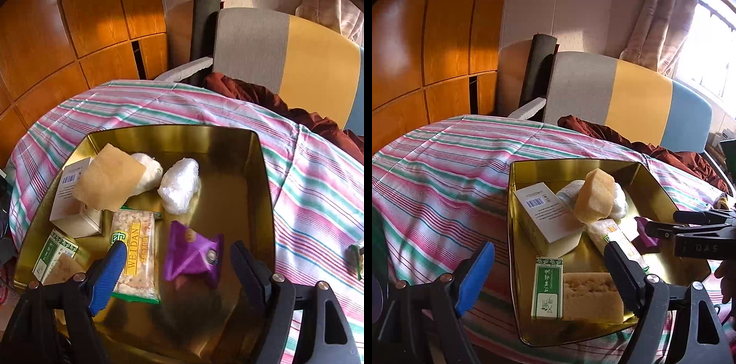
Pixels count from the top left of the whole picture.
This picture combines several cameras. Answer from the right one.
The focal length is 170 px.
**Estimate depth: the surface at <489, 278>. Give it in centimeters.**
18.0

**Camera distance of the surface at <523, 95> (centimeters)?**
106.1

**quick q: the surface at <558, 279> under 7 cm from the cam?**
no

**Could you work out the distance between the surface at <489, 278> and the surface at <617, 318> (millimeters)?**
158

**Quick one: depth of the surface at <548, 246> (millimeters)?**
179

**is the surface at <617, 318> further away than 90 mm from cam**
yes

